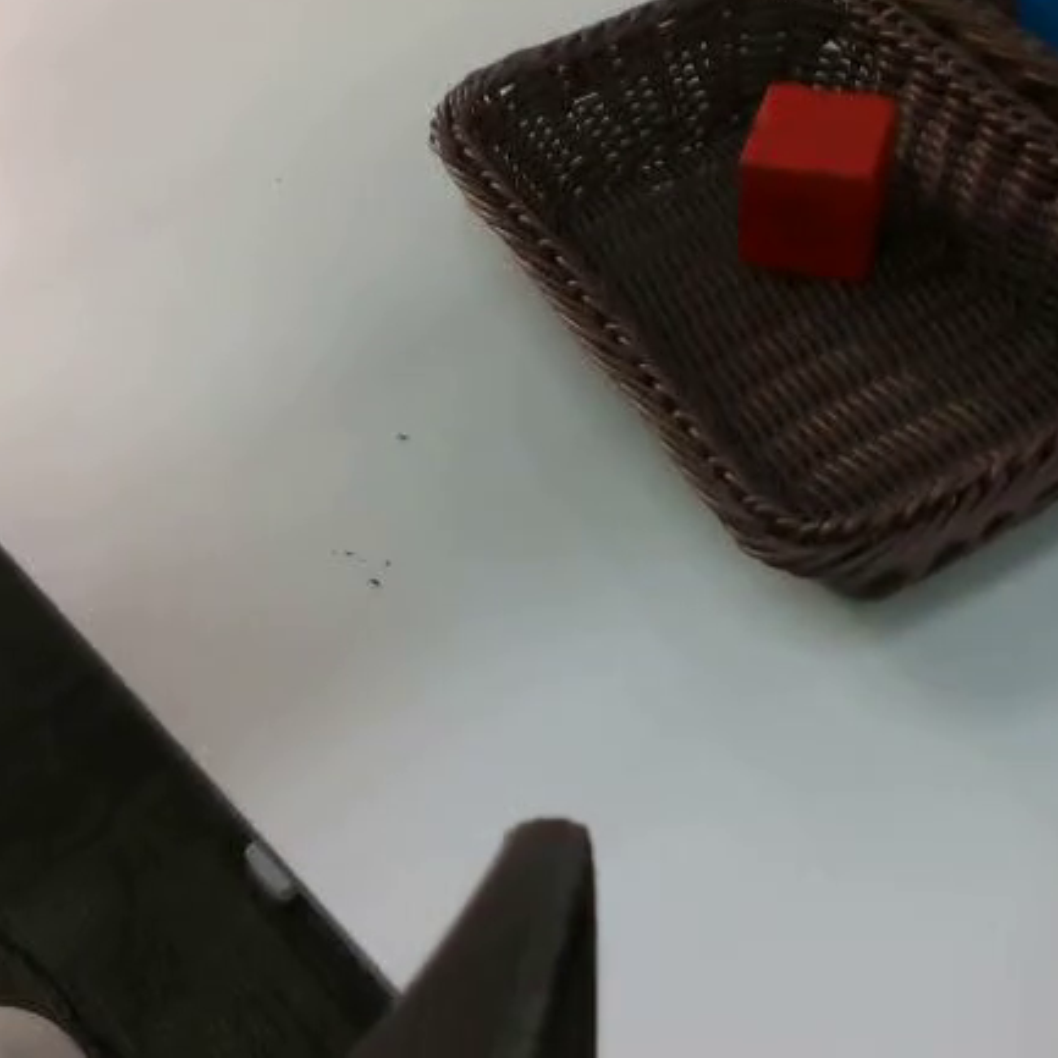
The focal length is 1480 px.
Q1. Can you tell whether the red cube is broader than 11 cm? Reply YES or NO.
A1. NO

